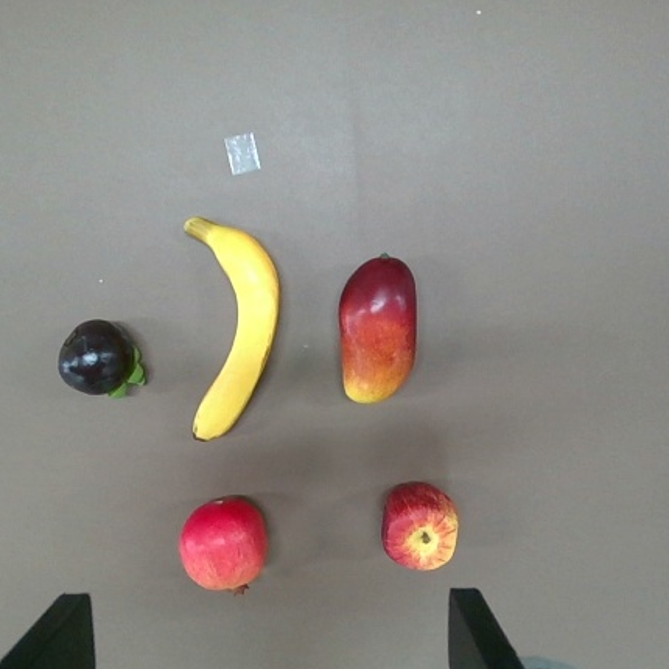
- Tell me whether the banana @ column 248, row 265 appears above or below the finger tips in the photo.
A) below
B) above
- B) above
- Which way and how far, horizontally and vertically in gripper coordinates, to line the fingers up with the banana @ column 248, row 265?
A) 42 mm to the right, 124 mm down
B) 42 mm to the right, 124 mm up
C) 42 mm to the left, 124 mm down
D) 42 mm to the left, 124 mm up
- D) 42 mm to the left, 124 mm up
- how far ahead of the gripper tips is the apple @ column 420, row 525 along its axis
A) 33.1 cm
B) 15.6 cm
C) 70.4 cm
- A) 33.1 cm
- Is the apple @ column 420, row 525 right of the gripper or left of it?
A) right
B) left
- A) right
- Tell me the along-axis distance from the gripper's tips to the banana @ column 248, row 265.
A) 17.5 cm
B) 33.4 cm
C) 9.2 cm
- B) 33.4 cm
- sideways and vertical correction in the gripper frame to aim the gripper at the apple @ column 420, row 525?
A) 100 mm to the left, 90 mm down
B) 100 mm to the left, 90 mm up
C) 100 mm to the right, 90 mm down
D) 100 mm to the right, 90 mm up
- C) 100 mm to the right, 90 mm down
